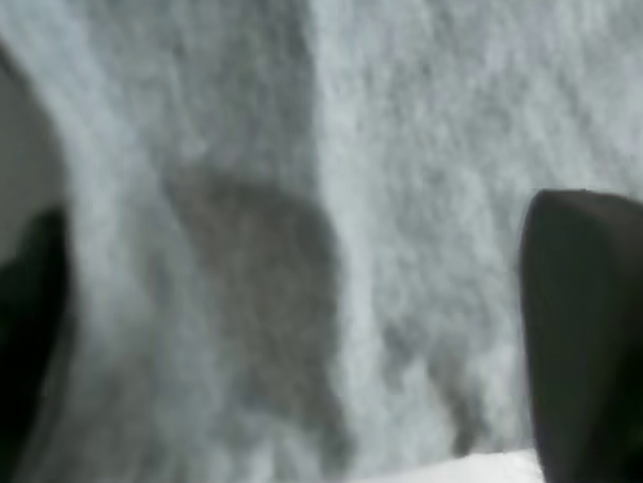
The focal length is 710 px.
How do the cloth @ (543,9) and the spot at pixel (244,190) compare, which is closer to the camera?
The spot at pixel (244,190).
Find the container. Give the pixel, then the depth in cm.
Not visible.
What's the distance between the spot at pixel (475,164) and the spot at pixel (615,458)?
9.0 cm.
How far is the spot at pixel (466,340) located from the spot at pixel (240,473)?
5.5 cm.
